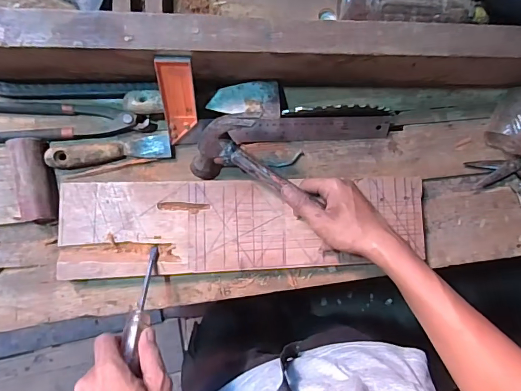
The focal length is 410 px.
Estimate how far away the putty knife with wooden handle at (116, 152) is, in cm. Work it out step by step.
Edge pixels: (44, 158), (172, 145)
Actual span ≈ 16.6 cm
Span in the image = √((172 − 44)² + (158 − 145)²) = 129 px
Distance = focal length × actual span ÷ span in the image = 410 × 16.6 ÷ 129 = 52.8 cm
